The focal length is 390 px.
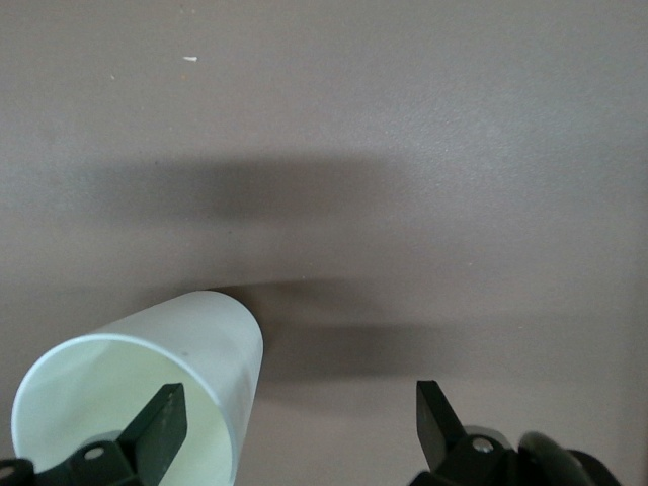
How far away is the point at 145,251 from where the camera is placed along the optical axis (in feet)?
0.650

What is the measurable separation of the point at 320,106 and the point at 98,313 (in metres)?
0.157

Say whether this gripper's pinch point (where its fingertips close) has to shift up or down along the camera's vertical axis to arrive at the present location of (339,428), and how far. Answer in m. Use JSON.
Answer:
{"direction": "down", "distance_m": 0.038}

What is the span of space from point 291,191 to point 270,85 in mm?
50

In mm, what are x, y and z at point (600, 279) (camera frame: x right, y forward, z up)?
(130, 184, -17)

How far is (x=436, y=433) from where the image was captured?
11.9 centimetres

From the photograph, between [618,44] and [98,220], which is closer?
[618,44]

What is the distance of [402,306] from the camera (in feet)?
0.634

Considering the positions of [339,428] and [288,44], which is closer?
[288,44]

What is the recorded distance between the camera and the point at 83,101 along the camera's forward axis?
0.616 ft

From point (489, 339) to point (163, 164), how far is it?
0.596 feet

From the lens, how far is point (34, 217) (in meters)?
0.200

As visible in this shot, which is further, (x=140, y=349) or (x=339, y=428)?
(x=339, y=428)

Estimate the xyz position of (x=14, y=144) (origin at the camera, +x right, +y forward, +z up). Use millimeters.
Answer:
(-156, 194, 50)

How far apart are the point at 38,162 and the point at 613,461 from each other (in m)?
0.328

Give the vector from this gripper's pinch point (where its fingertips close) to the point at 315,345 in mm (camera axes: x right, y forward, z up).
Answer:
(5, 36, 8)

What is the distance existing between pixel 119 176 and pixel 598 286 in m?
0.238

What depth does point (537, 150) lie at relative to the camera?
176mm

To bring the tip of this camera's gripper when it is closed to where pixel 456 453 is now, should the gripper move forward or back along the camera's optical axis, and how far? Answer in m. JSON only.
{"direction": "back", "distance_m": 0.062}

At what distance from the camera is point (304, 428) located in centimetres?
20.9

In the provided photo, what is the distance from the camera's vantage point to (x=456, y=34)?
0.171 metres

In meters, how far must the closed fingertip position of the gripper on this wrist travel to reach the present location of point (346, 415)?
0.056

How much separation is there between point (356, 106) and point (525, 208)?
0.299ft

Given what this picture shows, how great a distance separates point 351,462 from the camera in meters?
0.210

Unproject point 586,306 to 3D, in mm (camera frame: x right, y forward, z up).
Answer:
(125, 187, -30)
